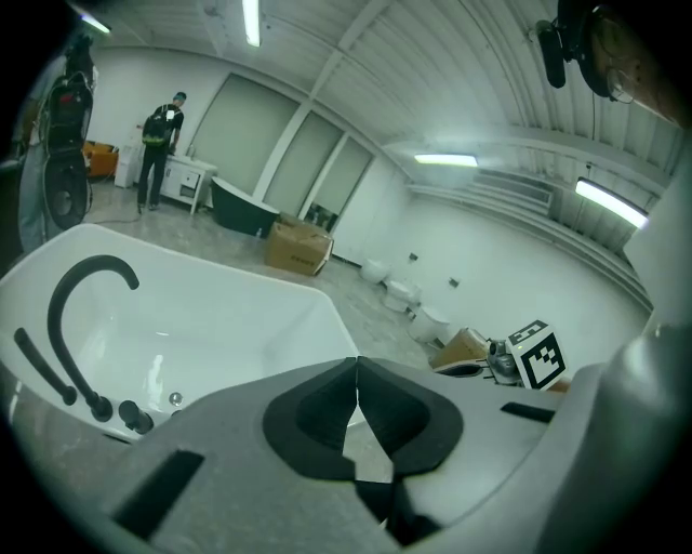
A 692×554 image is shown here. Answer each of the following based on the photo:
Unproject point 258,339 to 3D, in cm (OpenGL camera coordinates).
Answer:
(-55.1, -36.9, -86.0)

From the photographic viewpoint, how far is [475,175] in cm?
210.1

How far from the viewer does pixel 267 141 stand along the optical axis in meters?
2.37

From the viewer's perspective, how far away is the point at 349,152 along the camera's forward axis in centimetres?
311.0

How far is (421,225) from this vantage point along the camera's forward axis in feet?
12.14

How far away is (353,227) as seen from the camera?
12.715ft

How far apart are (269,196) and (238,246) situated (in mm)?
1506

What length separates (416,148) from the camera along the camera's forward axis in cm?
250.6

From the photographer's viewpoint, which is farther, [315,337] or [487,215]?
[487,215]

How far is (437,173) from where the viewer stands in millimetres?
3004

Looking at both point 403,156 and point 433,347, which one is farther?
point 403,156

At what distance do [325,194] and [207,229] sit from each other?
7.958 feet

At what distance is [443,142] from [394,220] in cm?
235.0

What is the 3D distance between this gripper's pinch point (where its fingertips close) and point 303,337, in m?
0.90

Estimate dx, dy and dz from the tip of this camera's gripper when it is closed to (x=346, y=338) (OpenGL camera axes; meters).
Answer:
(-0.034, -0.236, -0.637)

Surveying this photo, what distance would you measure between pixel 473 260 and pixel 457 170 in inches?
68.25

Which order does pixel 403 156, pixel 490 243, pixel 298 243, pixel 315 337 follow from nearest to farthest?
pixel 315 337 < pixel 298 243 < pixel 490 243 < pixel 403 156

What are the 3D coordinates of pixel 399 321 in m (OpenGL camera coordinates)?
(0.812, -0.770, -2.695)

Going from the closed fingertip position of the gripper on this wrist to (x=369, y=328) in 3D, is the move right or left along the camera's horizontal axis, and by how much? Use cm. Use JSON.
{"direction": "right", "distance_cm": 21.1}

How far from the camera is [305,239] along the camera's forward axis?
6.905 feet

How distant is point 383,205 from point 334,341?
389.5 cm

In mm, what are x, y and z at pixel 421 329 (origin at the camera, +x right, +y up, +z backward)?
(1068, -813, -2364)

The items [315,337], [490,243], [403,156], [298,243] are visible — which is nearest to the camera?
[315,337]

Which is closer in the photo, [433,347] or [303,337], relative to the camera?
[303,337]

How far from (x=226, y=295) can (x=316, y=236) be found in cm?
161.5

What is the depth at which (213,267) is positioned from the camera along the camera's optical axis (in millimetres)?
633

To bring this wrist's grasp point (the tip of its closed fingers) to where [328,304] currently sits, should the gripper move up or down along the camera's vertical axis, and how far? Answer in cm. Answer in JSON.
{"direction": "down", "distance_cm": 10.7}
